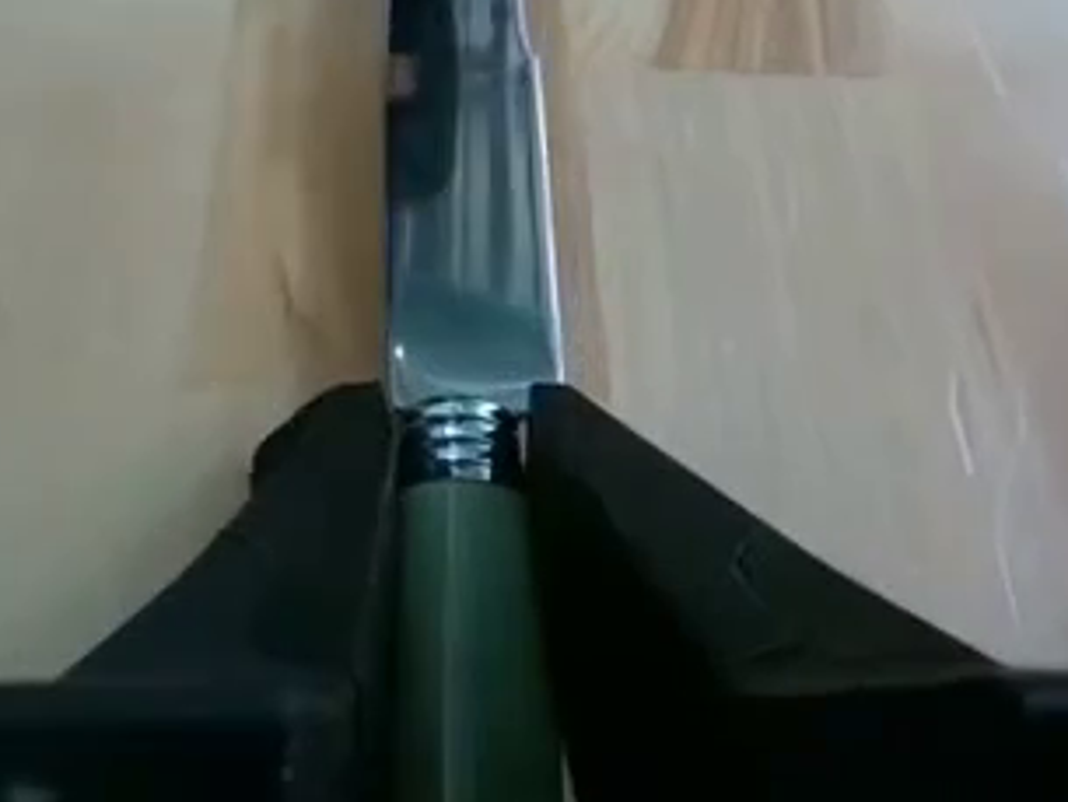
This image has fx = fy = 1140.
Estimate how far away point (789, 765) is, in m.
0.054
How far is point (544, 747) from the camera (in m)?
0.083
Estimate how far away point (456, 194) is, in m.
0.113
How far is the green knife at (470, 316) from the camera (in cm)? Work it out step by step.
True size ≈ 1.6 cm
Endpoints: (390, 316), (558, 316)
Size in the image = 558 - 390 = 168 px
Depth = focal length × true size / size in the image = 1140 × 1.6 / 168 = 10.9 cm
